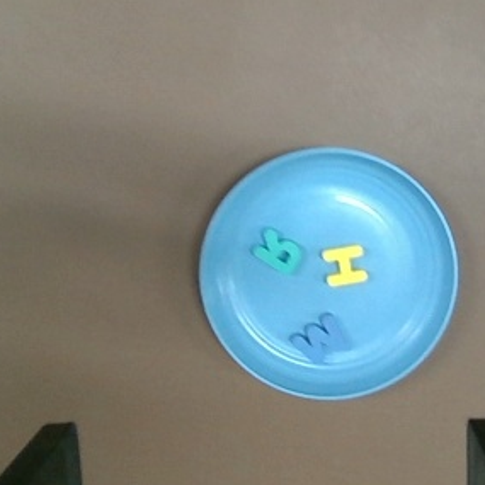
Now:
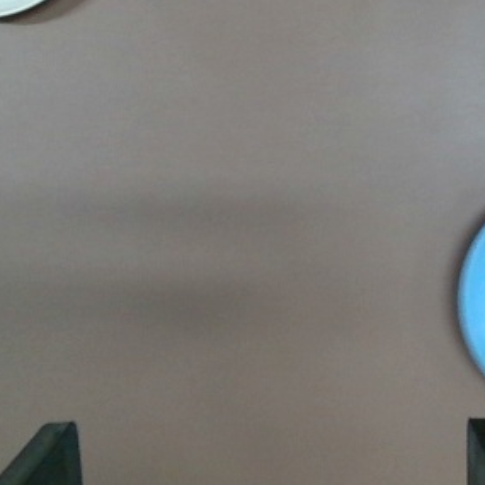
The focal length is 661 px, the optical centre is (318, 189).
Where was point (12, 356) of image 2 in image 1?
out of view
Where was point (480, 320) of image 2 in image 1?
[221, 278]
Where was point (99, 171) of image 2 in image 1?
out of view
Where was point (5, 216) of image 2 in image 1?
out of view
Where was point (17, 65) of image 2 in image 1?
out of view
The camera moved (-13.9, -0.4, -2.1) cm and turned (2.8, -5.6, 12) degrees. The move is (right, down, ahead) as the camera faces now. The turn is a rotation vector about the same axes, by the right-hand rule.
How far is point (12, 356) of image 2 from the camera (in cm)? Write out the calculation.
Same point in image 1: out of view, so can't triangulate
Estimated depth ≈ 58.1 cm
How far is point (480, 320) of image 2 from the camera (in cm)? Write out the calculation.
Same point in image 1: (221, 278)
Lens distortion: small
With the camera's turn undone = (221, 278) rotated by (-2.8, 5.6, -12) degrees = (309, 322)
Shift in x = 309 - 480 = -171 px
Pixels from centre = 309 - 318 = -9 px
Depth = (focal length * move right - pixels from centre * move ahead) / shift = (661 * (-13.9) - (-9) * (-2.1)) / (-171) = (-9187.9 - 18.9) / (-171) = -9206.8 / (-171) = 53.8 cm
